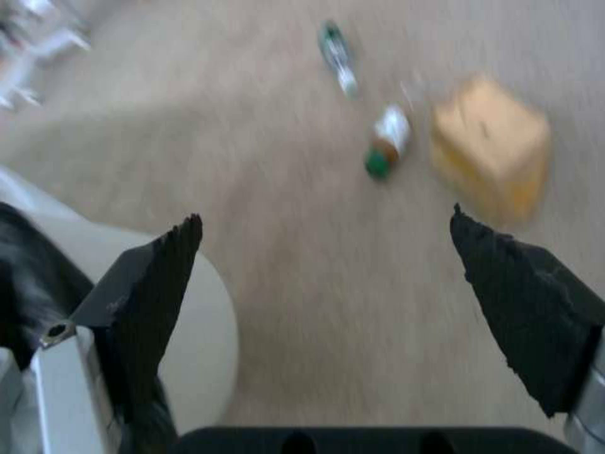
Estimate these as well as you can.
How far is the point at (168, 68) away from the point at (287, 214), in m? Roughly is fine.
0.89 m.
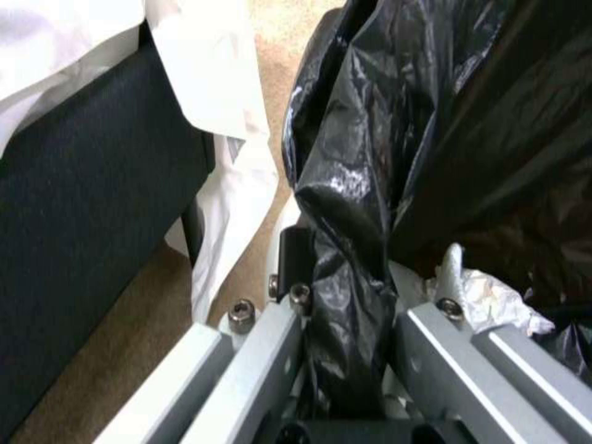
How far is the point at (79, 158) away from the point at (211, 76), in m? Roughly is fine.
0.11 m.
